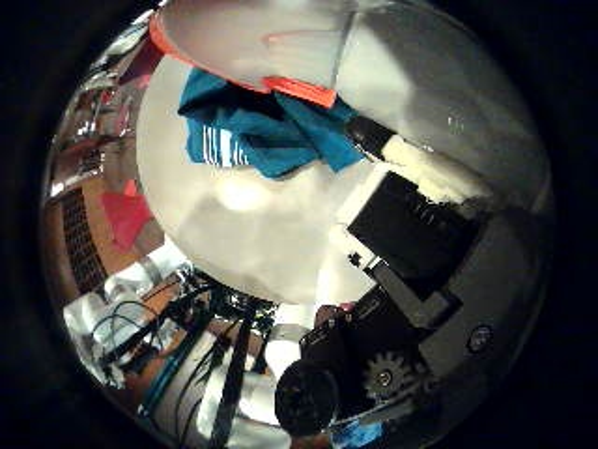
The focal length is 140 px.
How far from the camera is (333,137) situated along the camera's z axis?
168 millimetres

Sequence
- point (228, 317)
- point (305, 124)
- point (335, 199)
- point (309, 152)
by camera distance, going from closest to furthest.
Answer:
point (305, 124) → point (309, 152) → point (335, 199) → point (228, 317)

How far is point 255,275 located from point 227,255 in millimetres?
79

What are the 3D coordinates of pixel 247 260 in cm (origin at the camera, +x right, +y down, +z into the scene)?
(-10.8, 8.6, 29.3)

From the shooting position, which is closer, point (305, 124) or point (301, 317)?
point (305, 124)

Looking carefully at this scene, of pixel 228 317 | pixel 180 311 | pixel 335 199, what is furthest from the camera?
pixel 228 317

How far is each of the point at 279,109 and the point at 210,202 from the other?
0.708 ft

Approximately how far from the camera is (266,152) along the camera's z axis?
0.608 feet

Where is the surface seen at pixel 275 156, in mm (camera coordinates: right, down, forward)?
(-30, -90, 185)

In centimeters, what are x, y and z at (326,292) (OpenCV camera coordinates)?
(6.3, 15.6, 28.9)

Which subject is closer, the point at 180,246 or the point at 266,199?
the point at 266,199

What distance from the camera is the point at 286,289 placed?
0.303 meters

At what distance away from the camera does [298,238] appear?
25.9cm

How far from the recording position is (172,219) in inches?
11.84

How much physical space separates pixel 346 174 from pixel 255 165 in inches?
5.49

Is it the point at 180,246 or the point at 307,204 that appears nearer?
the point at 307,204

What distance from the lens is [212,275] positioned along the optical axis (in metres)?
0.333

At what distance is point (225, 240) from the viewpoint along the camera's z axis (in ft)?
0.934

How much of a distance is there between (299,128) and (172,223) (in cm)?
38.9

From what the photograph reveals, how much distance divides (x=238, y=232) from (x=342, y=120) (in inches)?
10.43

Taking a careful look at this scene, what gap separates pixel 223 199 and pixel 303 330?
12.45 inches

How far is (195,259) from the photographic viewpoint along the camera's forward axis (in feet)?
1.070

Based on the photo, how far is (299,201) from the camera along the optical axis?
0.776ft
